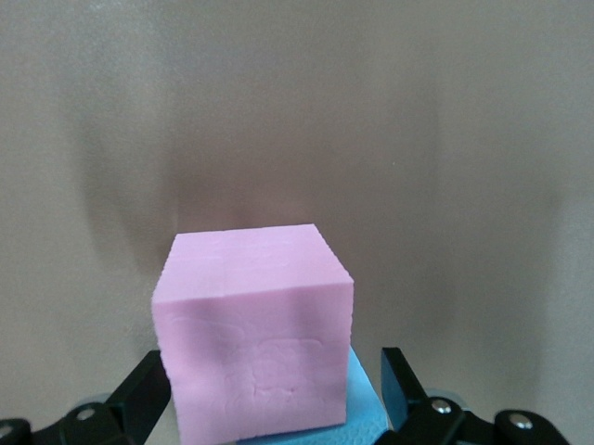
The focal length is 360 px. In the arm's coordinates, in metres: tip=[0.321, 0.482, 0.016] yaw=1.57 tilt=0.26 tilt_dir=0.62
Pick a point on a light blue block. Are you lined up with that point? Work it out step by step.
Light blue block: pixel (366, 424)
Going straight down, the gripper lands at: (275, 354)
Error right in the image ~ 0.030 m
Error up in the image ~ -0.007 m
Image right, in the arm's axes = (cos(yaw), sin(yaw)) = (cos(1.57), sin(1.57)) = (0.001, 1.000)
Image up, in the arm's axes = (-sin(yaw), cos(yaw)) = (-1.000, 0.001)
Move = error right * image right + error up * image up = 0.030 * (0.001, 1.000) + (-0.007) * (-1.000, 0.001) = (0.007, 0.030) m
New position = tip + move = (0.321, 0.482) + (0.007, 0.030) = (0.328, 0.512) m
Distance to move = sqrt(0.007**2 + 0.030**2) = 0.031 m
Lined up (within 0.02 m)? 0.031 >= 0.02, so no
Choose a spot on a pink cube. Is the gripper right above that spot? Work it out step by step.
Pink cube: pixel (252, 303)
Going straight down, the gripper lands at: (275, 354)
Error right in the image ~ -0.009 m
Error up in the image ~ 0.054 m
Image right, in the arm's axes = (cos(yaw), sin(yaw)) = (cos(1.57), sin(1.57)) = (0.001, 1.000)
Image up, in the arm's axes = (-sin(yaw), cos(yaw)) = (-1.000, 0.001)
Move = error right * image right + error up * image up = -0.009 * (0.001, 1.000) + 0.054 * (-1.000, 0.001) = (-0.054, -0.009) m
New position = tip + move = (0.321, 0.482) + (-0.054, -0.009) = (0.267, 0.473) m
Distance to move = sqrt((-0.054)**2 + (-0.009)**2) = 0.055 m
Lined up (within 0.02 m)? 0.055 >= 0.02, so no
